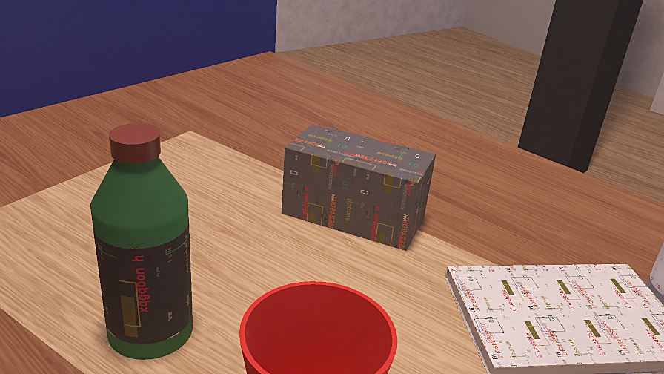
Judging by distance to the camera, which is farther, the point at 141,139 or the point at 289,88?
the point at 289,88

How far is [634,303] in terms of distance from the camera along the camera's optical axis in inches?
20.29

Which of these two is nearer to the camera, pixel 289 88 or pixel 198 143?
pixel 198 143

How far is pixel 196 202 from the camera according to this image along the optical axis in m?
0.618

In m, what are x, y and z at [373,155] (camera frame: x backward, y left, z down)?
(-0.577, -0.039, -0.029)

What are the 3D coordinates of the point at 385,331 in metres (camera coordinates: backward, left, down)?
(-0.370, -0.032, 0.086)

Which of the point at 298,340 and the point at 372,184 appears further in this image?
the point at 372,184

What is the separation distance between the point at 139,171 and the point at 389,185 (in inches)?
9.48

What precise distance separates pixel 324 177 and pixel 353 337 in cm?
20.7

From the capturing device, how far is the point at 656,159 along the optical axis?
2.488m

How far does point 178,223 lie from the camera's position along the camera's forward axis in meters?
0.399

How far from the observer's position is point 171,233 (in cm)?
39.7

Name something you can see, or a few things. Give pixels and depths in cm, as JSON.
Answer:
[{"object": "bottle", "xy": [142, 248], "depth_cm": 38.9}, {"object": "book", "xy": [560, 318], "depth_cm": 49.1}, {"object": "box", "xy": [356, 185], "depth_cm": 56.4}]

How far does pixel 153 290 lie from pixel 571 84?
1.885m

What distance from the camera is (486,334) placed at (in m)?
0.469

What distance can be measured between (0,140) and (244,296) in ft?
1.262

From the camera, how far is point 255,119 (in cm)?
80.2

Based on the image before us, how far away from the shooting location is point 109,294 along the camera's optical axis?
1.357 feet
